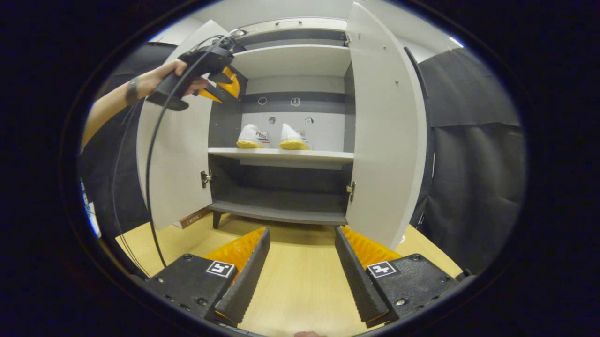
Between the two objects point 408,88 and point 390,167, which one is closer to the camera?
point 408,88

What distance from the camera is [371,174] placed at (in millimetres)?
259

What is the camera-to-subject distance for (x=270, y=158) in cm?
53.1

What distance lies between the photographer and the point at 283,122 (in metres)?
0.651

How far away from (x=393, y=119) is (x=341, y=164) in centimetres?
41.0

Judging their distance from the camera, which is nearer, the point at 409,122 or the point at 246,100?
the point at 409,122

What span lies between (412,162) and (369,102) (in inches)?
7.66

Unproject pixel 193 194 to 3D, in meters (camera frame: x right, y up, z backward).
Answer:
(-0.319, -0.076, -0.357)

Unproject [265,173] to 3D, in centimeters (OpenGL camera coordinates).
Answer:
(-16.4, -0.6, -66.9)

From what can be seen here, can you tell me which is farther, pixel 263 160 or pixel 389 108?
pixel 263 160

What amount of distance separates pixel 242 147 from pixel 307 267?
0.426m

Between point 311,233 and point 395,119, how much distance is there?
0.484m

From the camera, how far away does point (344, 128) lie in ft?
2.028

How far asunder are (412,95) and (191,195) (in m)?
0.538

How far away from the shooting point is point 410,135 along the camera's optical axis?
0.137 m

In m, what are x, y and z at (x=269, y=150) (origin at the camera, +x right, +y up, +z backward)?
(-0.088, 0.069, -0.404)

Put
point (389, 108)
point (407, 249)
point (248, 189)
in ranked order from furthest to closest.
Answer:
1. point (248, 189)
2. point (407, 249)
3. point (389, 108)

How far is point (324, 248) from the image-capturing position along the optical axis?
0.416m

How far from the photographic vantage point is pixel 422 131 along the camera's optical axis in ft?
0.394

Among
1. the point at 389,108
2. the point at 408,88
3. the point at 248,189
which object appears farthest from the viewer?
the point at 248,189

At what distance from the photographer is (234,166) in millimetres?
622

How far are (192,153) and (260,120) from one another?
1.302 feet

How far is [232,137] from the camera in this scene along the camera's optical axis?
0.595 metres
